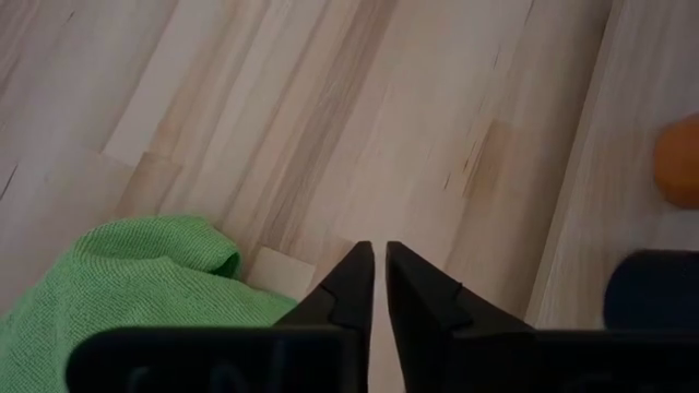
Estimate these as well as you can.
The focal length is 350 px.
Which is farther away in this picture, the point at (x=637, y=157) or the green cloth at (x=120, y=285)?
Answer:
the point at (x=637, y=157)
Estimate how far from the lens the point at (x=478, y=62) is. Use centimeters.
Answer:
approximately 29.8 centimeters
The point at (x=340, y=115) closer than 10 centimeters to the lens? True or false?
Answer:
false
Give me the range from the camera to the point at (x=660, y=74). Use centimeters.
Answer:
approximately 28.0 centimeters
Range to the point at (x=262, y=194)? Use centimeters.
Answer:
approximately 25.0 centimeters
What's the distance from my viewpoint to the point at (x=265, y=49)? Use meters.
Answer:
approximately 0.261 meters
